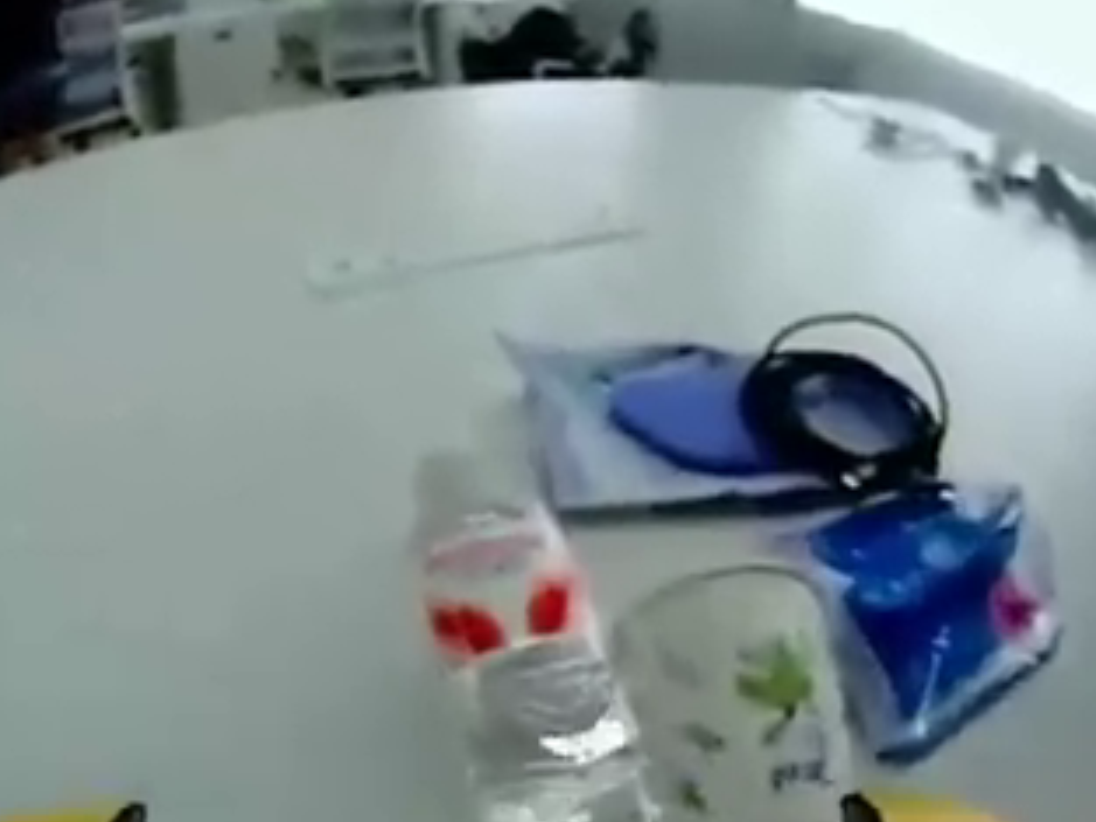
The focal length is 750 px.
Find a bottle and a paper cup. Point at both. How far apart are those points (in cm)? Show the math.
Bottle: pixel (551, 736), depth ≈ 18.8 cm
Paper cup: pixel (723, 655), depth ≈ 19.2 cm
Gap in the image plane ≈ 5.1 cm
Depth gap = 19.2 - 18.8 = 0.4 cm
Straight-line distance = √(gap in the image plane² + depth gap²) = √(5.1² + 0.4²) = 5.1 cm
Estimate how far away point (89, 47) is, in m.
2.11
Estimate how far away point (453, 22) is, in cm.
261.0
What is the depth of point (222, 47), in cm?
247.8
